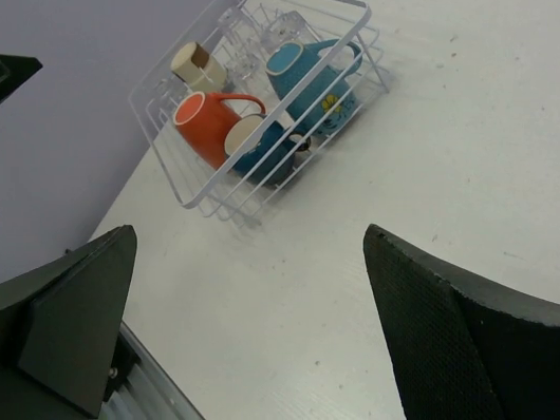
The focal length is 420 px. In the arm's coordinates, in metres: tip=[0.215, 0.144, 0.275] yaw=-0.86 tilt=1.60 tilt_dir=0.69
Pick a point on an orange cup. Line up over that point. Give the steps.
Orange cup: at (204, 119)
Where the gripper would land: (476, 382)
Gap right in the picture ≈ -0.190 m
Gap up in the picture ≈ 0.319 m
Picture right, in the arm's axes = (cos(yaw), sin(yaw)) = (cos(-0.86), sin(-0.86)) = (0.652, -0.758)
Picture up, in the arm's axes = (-sin(yaw), cos(yaw)) = (0.758, 0.652)
Move = gap right × picture right + gap up × picture up = -0.190 × (0.652, -0.758) + 0.319 × (0.758, 0.652) = (0.118, 0.352) m
Target = tip + move = (0.215, 0.144) + (0.118, 0.352) = (0.333, 0.496) m
Distance to move = √(0.118² + 0.352²) = 0.371 m
Lined up already (within 0.02 m)? 0.371 ≥ 0.02, so no
